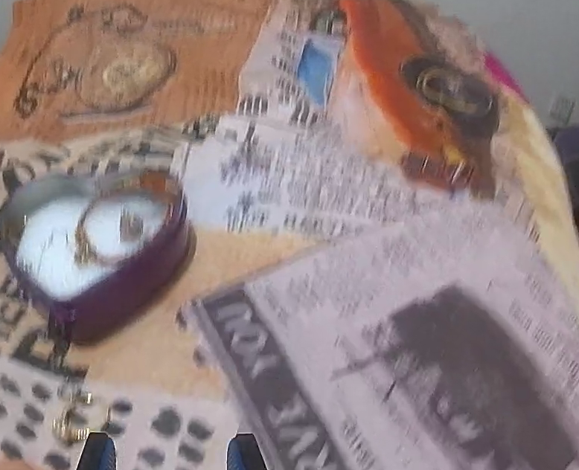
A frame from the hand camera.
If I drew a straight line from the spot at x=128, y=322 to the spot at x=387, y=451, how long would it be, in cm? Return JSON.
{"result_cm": 13.2}
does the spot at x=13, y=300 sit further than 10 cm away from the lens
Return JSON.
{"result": true}
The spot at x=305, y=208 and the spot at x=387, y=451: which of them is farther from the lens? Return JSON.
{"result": "spot at x=305, y=208"}
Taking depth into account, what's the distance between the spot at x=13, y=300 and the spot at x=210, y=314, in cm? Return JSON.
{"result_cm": 10.4}
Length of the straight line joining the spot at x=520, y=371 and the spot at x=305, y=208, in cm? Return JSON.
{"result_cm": 14.8}
